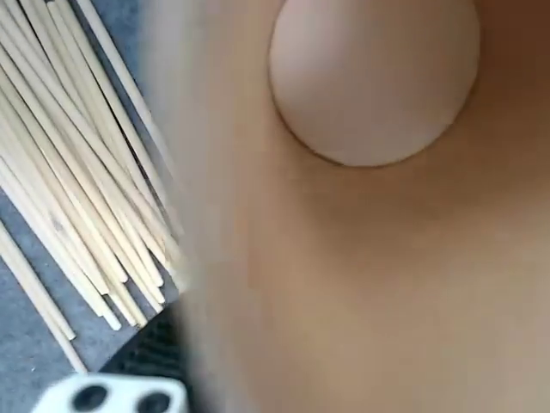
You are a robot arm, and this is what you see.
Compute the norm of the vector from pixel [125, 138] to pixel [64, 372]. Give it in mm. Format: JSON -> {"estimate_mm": 169}
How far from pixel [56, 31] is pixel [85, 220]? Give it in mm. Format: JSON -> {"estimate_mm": 95}
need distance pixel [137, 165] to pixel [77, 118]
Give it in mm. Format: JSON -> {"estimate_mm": 36}
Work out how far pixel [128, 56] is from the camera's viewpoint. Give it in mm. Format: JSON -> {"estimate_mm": 183}
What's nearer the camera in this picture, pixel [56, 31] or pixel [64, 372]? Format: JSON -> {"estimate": "pixel [56, 31]"}
